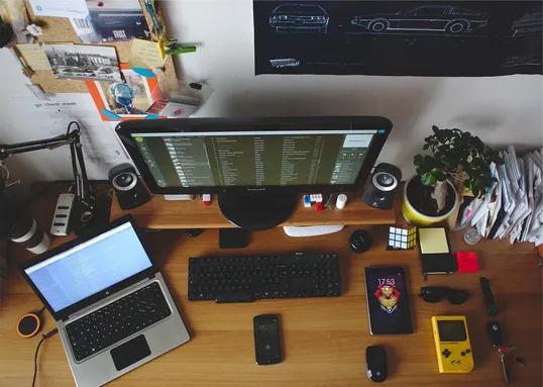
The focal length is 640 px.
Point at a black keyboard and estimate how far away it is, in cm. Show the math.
Position in the image: (263, 277)
Endpoints: (189, 281), (338, 275)
Size in pixels = sqrt((338 - 189)^2 + (281 - 275)^2) = 149 px
Actual size ≈ 40.5 cm
Distance from the camera = focal length * actual size / size in pixels = 640 * 40.5 / 149 = 174.0 cm
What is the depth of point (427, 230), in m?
1.774
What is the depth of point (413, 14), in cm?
137.0
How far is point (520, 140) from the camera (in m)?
1.734
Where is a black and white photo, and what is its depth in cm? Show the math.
Position in the image: (84, 62)
Endpoints: (47, 57), (118, 68)
Size in pixels = sqrt((118 - 47)^2 + (68 - 57)^2) = 72 px
Actual size ≈ 16.5 cm
Distance from the camera = focal length * actual size / size in pixels = 640 * 16.5 / 72 = 146.7 cm
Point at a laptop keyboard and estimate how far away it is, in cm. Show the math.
Position in the image: (117, 320)
Endpoints: (71, 345), (165, 297)
Size in pixels = sqrt((165 - 71)^2 + (345 - 297)^2) = 106 px
Actual size ≈ 27.6 cm
Distance from the camera = focal length * actual size / size in pixels = 640 * 27.6 / 106 = 166.6 cm
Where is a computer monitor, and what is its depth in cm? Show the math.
Position in the image: (255, 160)
Endpoints: (134, 162), (376, 156)
Size in pixels = sqrt((376 - 134)^2 + (162 - 156)^2) = 242 px
Actual size ≈ 57.1 cm
Distance from the camera = focal length * actual size / size in pixels = 640 * 57.1 / 242 = 151.0 cm
